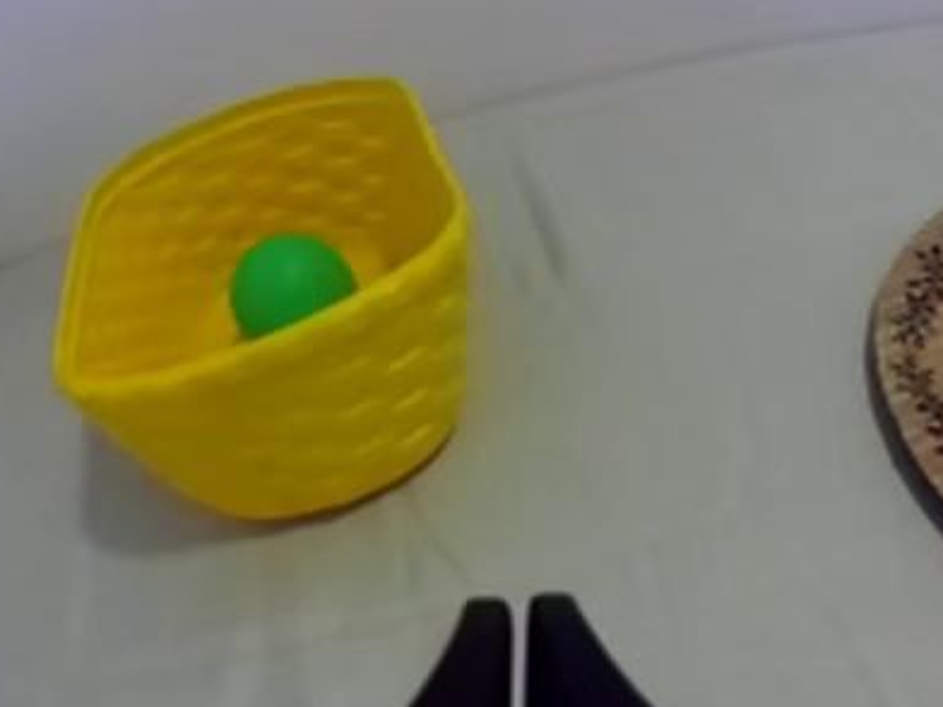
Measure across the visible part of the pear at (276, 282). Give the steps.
Actual span: about 6.2 cm
Edge pixels: (232, 305), (337, 252)
Span in the image = sqrt((337 - 232)^2 + (305 - 252)^2) = 118 px
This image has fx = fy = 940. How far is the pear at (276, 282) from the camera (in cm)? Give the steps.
Depth = focal length * actual span / span in the image = 940 * 6.2 / 118 = 49.4 cm
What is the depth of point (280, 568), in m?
0.423
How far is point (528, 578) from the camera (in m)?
0.394
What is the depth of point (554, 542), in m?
0.405
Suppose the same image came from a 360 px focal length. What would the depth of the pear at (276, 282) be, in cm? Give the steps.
Depth = focal length * actual span / span in the image = 360 * 6.2 / 118 = 18.9 cm
